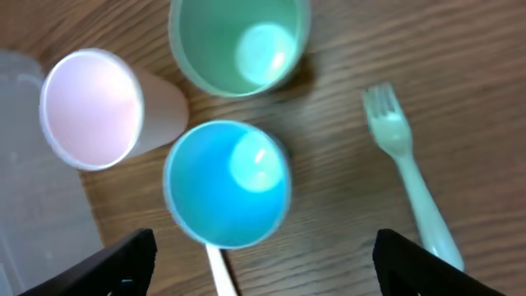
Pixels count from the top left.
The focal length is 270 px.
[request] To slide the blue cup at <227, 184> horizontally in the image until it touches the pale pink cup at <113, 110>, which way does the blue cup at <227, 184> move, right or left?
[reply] left
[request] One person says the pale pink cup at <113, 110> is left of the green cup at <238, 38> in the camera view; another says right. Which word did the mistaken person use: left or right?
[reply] right
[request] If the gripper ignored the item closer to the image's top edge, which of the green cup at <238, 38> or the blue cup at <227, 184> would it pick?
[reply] the blue cup
